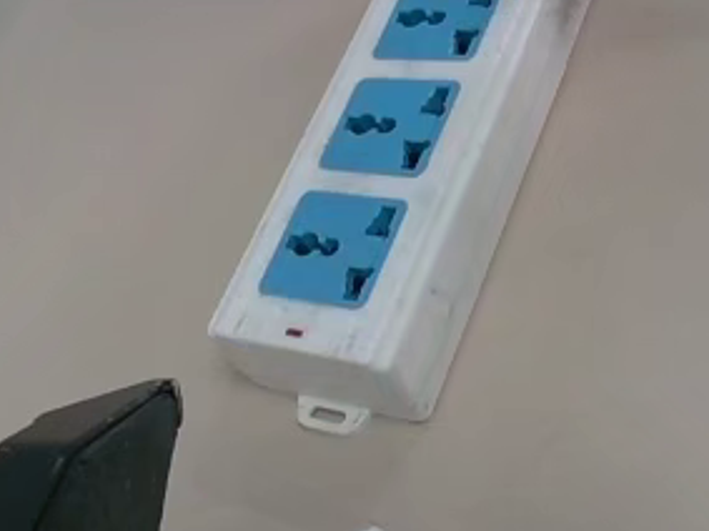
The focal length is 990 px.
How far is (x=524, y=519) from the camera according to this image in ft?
0.737

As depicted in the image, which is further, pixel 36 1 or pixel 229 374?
pixel 36 1

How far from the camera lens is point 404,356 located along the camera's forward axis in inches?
9.28

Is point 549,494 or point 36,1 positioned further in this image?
point 36,1

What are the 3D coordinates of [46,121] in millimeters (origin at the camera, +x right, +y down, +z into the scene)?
(-117, -55, 389)

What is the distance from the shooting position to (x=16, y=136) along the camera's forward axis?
0.392 meters

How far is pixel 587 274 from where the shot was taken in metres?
0.256

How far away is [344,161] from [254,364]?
0.059 m

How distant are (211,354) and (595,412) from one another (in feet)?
0.375

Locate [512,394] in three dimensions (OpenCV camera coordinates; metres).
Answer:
(0.040, 0.032, 0.245)

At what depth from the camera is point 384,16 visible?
0.290m

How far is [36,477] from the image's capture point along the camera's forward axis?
0.074m

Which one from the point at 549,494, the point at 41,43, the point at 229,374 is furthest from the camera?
the point at 41,43

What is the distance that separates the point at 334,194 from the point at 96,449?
7.25 inches

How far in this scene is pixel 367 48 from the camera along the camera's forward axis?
28.4cm

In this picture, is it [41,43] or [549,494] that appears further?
[41,43]

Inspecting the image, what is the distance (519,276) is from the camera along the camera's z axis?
0.264 metres

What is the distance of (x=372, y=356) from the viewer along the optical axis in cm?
23.2

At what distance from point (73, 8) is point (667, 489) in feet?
1.061

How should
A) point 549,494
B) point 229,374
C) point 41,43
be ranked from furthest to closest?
point 41,43
point 229,374
point 549,494

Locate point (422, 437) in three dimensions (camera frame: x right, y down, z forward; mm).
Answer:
(17, 44, 248)

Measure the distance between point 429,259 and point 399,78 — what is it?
0.183 ft

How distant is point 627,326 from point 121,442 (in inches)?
7.05
